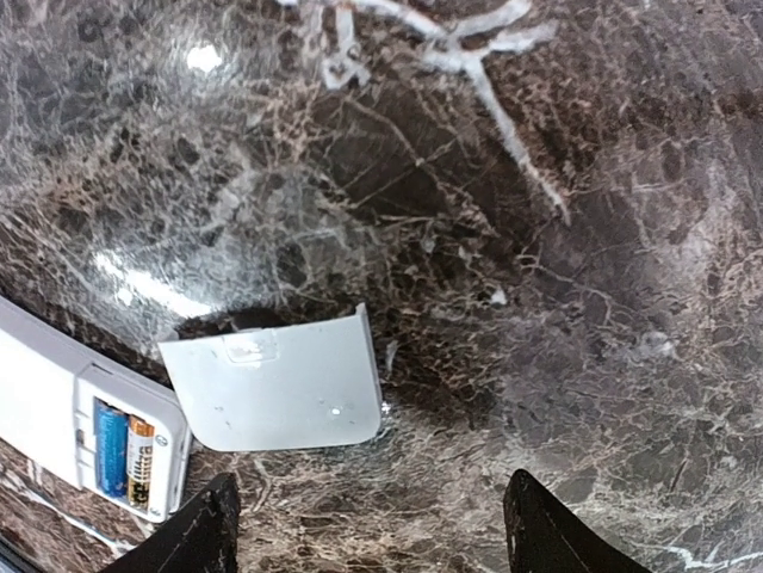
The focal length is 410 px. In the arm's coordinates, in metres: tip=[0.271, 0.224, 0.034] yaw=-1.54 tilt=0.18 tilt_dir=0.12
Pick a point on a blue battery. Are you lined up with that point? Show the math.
Blue battery: at (112, 423)
Going straight down, the gripper lands at: (373, 447)
Offset right in the image ≈ -0.078 m
Offset up in the image ≈ 0.009 m
Image right, in the arm's axes = (cos(yaw), sin(yaw)) = (cos(-1.54), sin(-1.54)) = (0.031, -1.000)
Image up, in the arm's axes = (-sin(yaw), cos(yaw)) = (1.000, 0.031)
Move = offset right × image right + offset up × image up = -0.078 × (0.031, -1.000) + 0.009 × (1.000, 0.031) = (0.007, 0.078) m
Goal = tip + move = (0.271, 0.224) + (0.007, 0.078) = (0.278, 0.302) m
Length of the move = √(0.007² + 0.078²) = 0.078 m
Lined up (within 0.02 m)? 0.078 ≥ 0.02, so no
